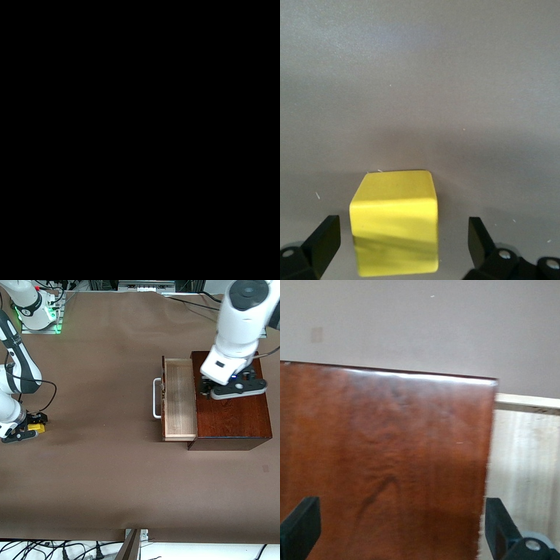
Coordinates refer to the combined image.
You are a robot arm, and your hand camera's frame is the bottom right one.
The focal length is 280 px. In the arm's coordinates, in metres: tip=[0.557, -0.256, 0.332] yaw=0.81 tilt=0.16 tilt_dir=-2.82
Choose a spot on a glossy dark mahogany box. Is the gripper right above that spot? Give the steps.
Glossy dark mahogany box: pixel (374, 465)
Spot straight below the gripper: (427, 458)
Gap right in the image ≈ -0.058 m
Gap up in the image ≈ -0.007 m
Image right, in the arm's axes = (cos(yaw), sin(yaw)) = (cos(0.81), sin(0.81)) = (0.689, 0.724)
Image up, in the arm's axes = (-sin(yaw), cos(yaw)) = (-0.724, 0.689)
Move = gap right × image right + gap up × image up = -0.058 × (0.689, 0.724) + (-0.007) × (-0.724, 0.689) = (-0.035, -0.047) m
New position = tip + move = (0.557, -0.256) + (-0.035, -0.047) = (0.522, -0.303) m
Distance to move = √((-0.035)² + (-0.047)²) = 0.059 m
Lined up (within 0.02 m)? 0.059 ≥ 0.02, so no
